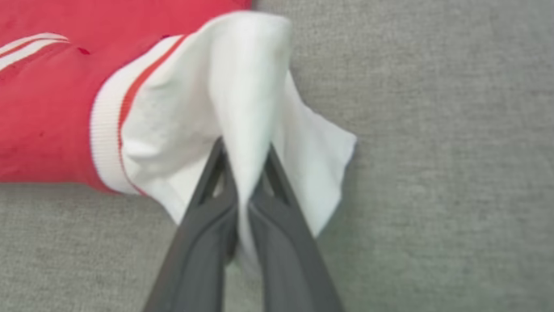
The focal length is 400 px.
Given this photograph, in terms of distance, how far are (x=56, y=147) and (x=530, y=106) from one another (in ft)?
0.55

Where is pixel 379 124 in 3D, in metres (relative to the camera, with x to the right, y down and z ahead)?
(0.037, -0.012, 0.147)

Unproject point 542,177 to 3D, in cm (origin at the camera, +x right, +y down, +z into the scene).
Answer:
(8.4, 0.6, 13.2)

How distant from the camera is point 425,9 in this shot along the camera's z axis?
16.9cm

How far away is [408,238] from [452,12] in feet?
0.32

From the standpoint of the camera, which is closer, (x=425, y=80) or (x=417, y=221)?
(x=417, y=221)

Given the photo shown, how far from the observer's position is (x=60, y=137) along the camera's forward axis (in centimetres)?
13.5

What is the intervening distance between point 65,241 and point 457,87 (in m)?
0.16

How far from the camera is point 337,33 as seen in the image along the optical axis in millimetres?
169

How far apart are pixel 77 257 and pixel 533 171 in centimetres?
16.2

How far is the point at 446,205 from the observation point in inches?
5.23

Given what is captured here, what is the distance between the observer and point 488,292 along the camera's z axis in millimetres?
121

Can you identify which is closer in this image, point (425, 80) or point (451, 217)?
point (451, 217)

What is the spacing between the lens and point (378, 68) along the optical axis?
0.519 feet

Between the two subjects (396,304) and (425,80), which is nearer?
(396,304)

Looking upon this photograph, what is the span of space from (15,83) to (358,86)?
13.9 cm

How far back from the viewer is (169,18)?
0.613 feet

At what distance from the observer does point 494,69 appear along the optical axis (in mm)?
151

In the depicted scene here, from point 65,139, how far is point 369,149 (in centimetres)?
10.9

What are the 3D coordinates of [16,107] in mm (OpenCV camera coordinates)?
(-101, -19, 142)

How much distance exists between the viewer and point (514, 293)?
0.12 meters
